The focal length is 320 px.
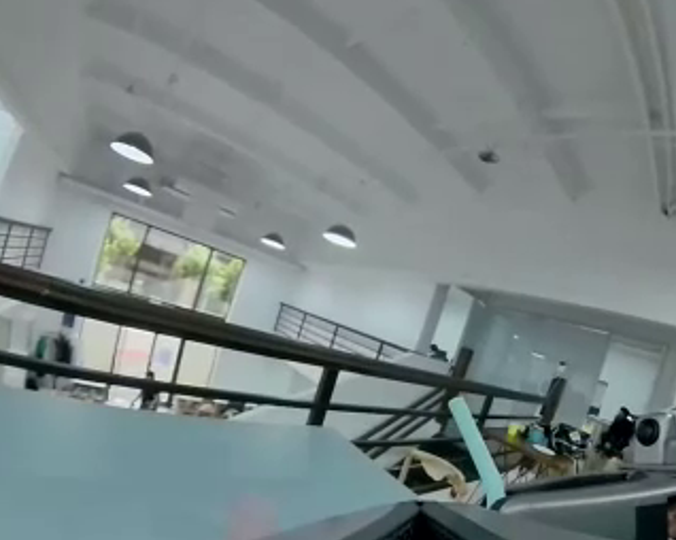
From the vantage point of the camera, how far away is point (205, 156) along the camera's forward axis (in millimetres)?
6078

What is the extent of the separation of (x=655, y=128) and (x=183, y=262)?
818.1cm

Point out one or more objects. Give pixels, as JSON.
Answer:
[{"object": "straw", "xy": [470, 447]}]

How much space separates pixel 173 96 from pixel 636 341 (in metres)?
7.749

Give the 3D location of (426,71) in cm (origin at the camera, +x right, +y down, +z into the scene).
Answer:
(81.2, -210.7, 314.7)

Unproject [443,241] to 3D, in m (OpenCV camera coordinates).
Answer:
(1.700, -0.514, 5.166)

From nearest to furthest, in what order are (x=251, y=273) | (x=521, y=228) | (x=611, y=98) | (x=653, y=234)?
(x=611, y=98)
(x=653, y=234)
(x=521, y=228)
(x=251, y=273)

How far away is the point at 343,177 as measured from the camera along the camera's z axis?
224.08 inches

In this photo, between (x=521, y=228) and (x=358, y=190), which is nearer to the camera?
(x=521, y=228)

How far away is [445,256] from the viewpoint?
503.2 cm

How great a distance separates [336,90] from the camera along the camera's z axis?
3938 mm

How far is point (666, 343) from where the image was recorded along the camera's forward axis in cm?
298.9

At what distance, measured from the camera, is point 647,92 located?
1.729m

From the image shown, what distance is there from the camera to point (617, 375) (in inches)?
140.29

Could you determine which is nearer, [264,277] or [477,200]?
[477,200]

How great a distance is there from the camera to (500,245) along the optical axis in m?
4.243

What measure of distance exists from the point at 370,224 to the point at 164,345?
579.3 cm

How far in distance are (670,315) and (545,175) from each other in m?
2.304
